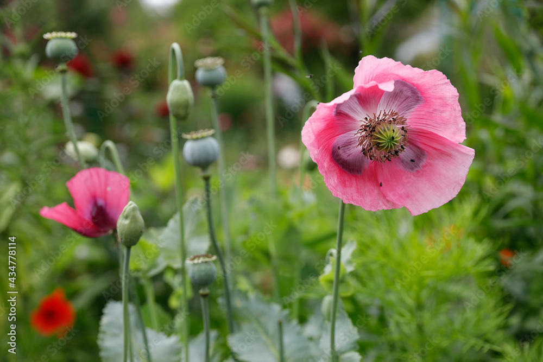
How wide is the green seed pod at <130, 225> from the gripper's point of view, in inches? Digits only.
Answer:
0.6
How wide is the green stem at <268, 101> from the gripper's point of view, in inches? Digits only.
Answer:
0.2
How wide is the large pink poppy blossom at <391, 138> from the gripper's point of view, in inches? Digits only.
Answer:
3.9
